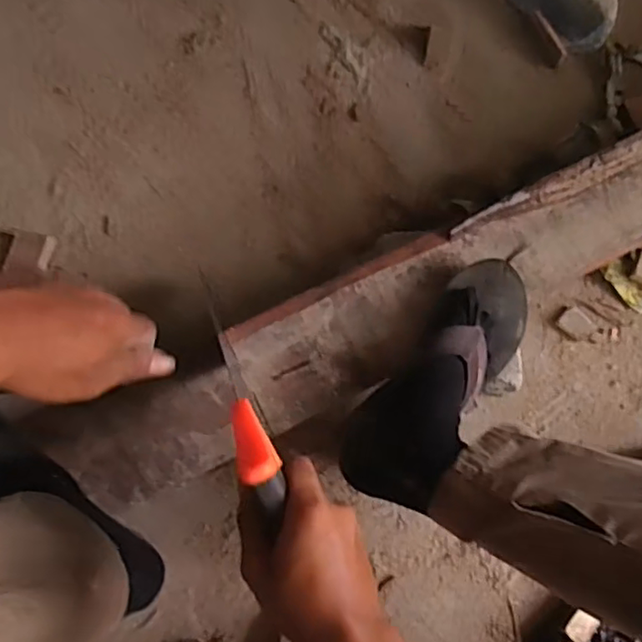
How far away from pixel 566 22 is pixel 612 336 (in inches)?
16.63

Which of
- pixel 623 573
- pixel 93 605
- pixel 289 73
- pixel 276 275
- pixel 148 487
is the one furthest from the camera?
pixel 289 73

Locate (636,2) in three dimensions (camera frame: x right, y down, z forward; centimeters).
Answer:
(46.9, -46.6, 91.7)

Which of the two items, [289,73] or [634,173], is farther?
[289,73]

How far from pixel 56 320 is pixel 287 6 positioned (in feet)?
2.237

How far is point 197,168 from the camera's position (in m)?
0.839

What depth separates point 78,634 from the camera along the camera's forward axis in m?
0.472

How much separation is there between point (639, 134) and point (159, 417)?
61.5cm

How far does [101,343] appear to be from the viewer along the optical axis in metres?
0.392

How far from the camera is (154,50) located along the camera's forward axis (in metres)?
0.885

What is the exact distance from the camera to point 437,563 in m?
0.691

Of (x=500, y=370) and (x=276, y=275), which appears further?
(x=276, y=275)

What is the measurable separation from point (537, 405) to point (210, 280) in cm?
42.5

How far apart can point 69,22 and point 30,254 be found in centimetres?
31.6

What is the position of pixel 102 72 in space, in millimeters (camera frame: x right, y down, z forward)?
(-260, -300, 875)

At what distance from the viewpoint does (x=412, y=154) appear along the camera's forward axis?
0.829 m

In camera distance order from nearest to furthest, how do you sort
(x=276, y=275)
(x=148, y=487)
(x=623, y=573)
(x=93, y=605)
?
(x=623, y=573) → (x=93, y=605) → (x=148, y=487) → (x=276, y=275)

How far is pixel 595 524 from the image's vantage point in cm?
44.5

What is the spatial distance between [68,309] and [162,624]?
0.449 m

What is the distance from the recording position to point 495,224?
2.211 feet

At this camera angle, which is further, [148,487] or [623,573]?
[148,487]

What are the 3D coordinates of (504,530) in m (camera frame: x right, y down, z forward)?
(0.155, 0.178, 0.492)

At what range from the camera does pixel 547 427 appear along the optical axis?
2.405ft
